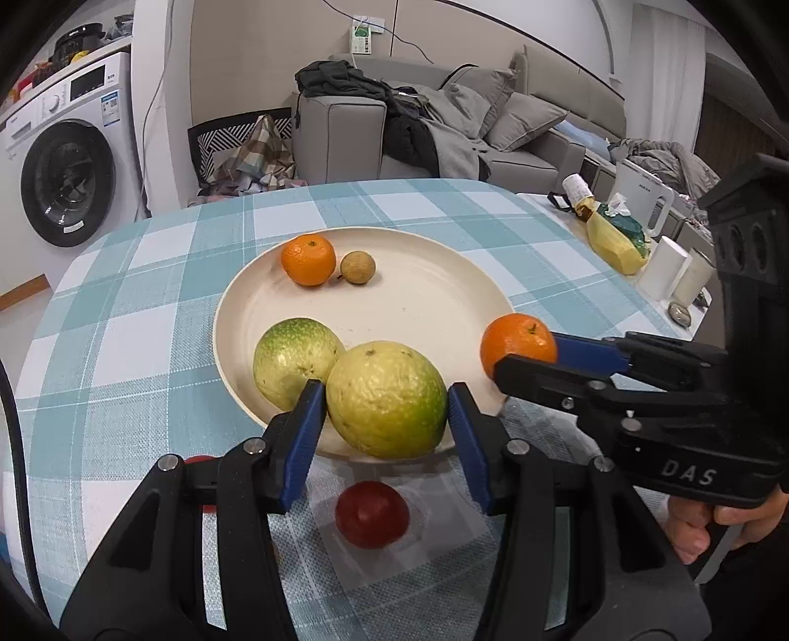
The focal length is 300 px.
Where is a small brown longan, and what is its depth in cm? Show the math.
Position in the image: (358, 267)
Opposite edges: (340, 268), (376, 268)
Size in pixels = 376 - 340 = 36 px
Physical size ≈ 2.7 cm
Depth = focal length × physical size / size in pixels = 300 × 2.7 / 36 = 22.5 cm
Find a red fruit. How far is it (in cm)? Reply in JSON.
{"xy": [371, 514], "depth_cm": 9.9}
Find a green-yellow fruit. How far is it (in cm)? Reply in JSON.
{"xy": [296, 362], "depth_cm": 12.8}
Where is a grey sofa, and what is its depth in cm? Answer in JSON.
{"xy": [341, 141], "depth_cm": 78.3}
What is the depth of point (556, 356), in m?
0.14
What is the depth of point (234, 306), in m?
0.18
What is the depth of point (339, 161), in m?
0.83
